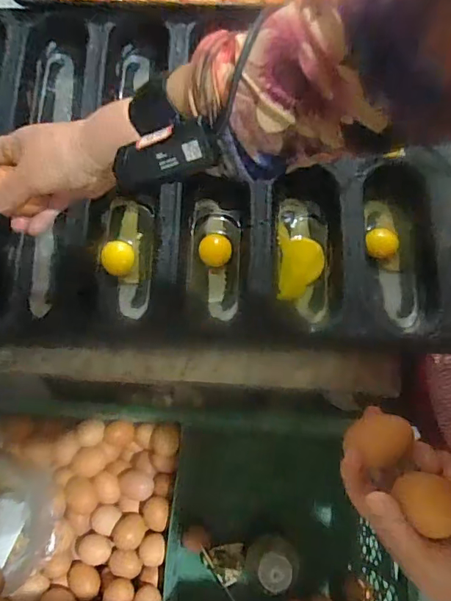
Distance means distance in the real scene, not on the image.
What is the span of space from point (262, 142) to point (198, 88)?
0.179ft

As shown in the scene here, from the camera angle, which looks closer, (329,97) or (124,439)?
(329,97)

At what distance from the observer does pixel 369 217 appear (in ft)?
1.707

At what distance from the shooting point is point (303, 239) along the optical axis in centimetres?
51.1

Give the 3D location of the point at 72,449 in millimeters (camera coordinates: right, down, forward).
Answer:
(-229, 226, 691)

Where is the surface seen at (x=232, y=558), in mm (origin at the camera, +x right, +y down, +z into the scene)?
(11, 403, 695)

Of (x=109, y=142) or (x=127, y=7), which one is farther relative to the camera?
(x=127, y=7)

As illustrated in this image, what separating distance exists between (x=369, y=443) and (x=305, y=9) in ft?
0.975

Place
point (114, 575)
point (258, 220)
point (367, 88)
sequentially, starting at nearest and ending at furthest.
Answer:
point (367, 88), point (258, 220), point (114, 575)

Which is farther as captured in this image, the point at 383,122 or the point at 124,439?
the point at 124,439

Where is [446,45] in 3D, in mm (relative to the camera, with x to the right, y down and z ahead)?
(111, -127, 241)

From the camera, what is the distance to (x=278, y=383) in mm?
484

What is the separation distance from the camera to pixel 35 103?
1.910 ft

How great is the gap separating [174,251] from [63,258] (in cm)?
13.2

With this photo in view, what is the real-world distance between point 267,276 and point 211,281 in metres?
0.060

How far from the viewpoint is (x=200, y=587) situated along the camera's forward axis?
0.705 m

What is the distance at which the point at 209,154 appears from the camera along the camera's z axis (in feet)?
1.058

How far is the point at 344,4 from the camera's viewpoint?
275mm

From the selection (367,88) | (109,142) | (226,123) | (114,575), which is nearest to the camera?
(367,88)

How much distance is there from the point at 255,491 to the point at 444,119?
2.261 feet

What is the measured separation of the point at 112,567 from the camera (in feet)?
2.124

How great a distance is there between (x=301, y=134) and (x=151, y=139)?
0.102 metres

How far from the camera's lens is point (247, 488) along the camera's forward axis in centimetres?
80.5
